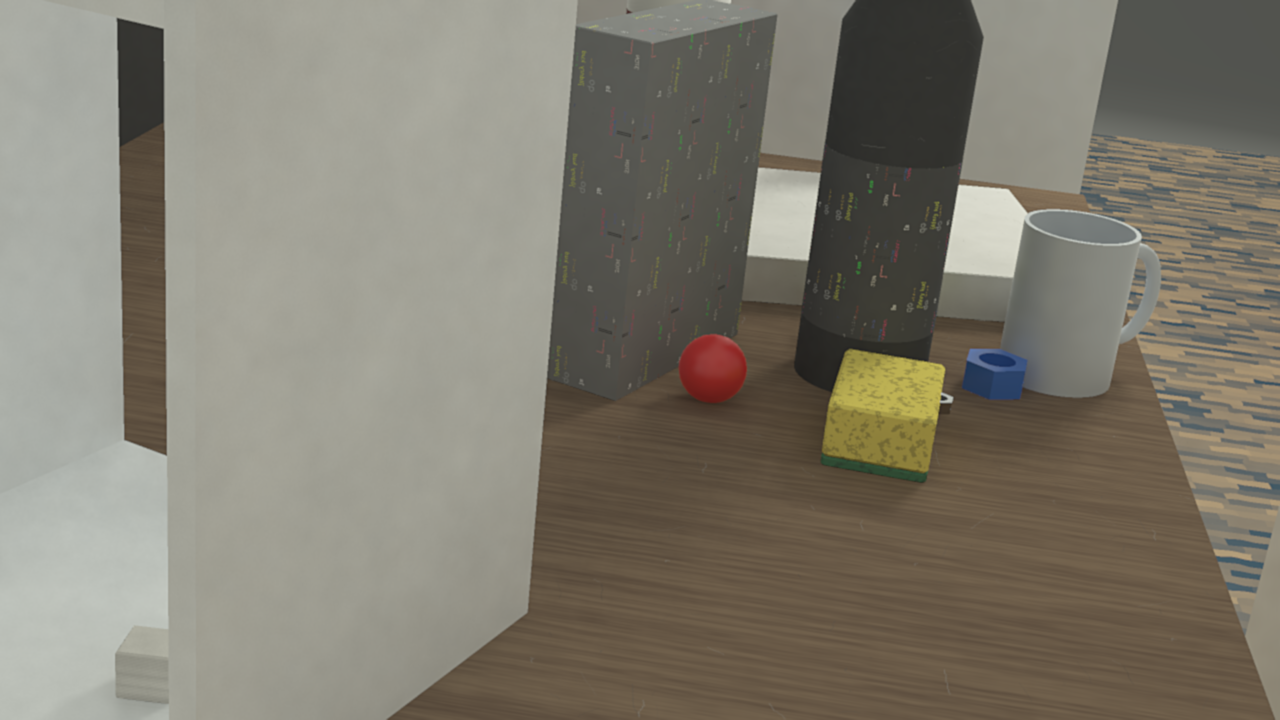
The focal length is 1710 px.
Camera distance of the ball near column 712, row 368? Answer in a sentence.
The depth at the ball near column 712, row 368 is 104.8 cm.
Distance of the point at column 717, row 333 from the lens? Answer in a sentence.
The range from the camera to the point at column 717, row 333 is 116.1 cm.
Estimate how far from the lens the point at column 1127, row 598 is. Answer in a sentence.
From the viewpoint of this photo, the point at column 1127, row 598 is 88.6 cm away.
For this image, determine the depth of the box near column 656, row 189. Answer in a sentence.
Seen from the camera, the box near column 656, row 189 lies at a depth of 103.1 cm.
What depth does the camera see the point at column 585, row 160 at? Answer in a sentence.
Judging by eye, the point at column 585, row 160 is 102.3 cm from the camera.
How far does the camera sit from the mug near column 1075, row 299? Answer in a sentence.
The range from the camera to the mug near column 1075, row 299 is 111.7 cm.
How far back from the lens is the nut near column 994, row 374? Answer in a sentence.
The camera's distance to the nut near column 994, row 374 comes out to 111.7 cm.
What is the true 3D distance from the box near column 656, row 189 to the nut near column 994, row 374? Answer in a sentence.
Between the box near column 656, row 189 and the nut near column 994, row 374, the distance is 26.3 cm.
